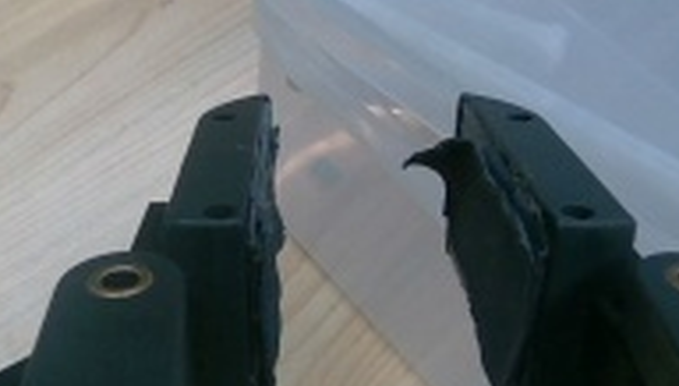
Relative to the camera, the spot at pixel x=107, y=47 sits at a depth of 12.2 in.
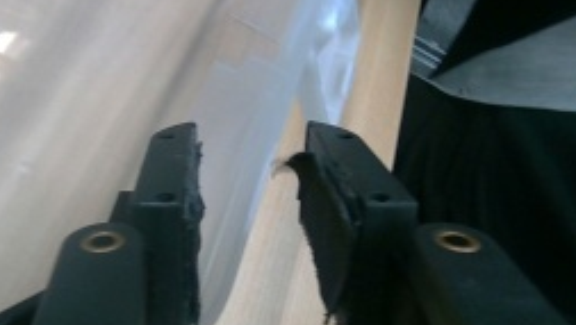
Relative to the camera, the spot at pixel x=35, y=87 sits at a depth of 8.5 in.
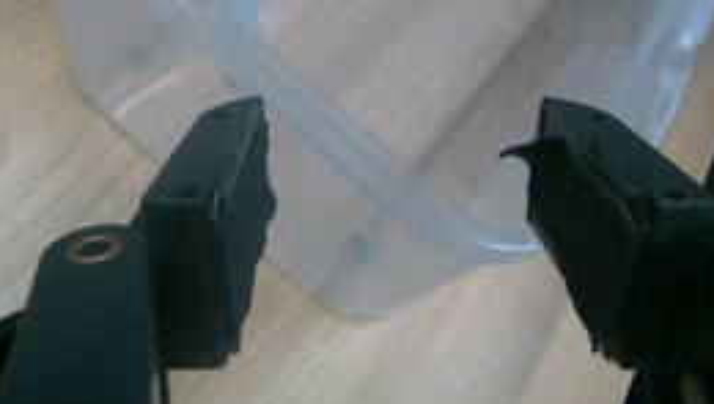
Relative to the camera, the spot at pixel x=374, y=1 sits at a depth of 11.9 in.
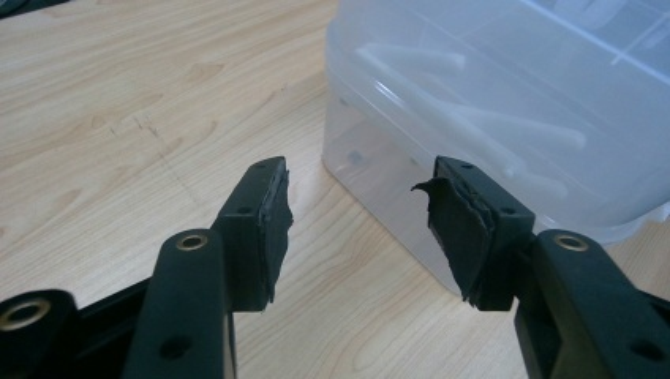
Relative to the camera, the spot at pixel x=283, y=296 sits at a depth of 9.1 in.
